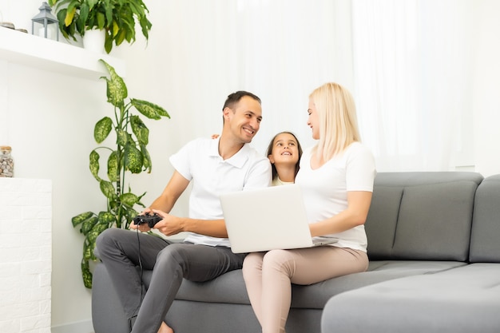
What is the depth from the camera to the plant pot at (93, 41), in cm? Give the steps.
Opposite edges: (95, 29), (95, 52)
Physical size across the view ~ 14.3 cm
Size in the image = 52 - 29 = 23 px
Focal length ~ 610 px
Distance = focal length * physical size / size in the image = 610 * 14.3 / 23 = 379.3 cm
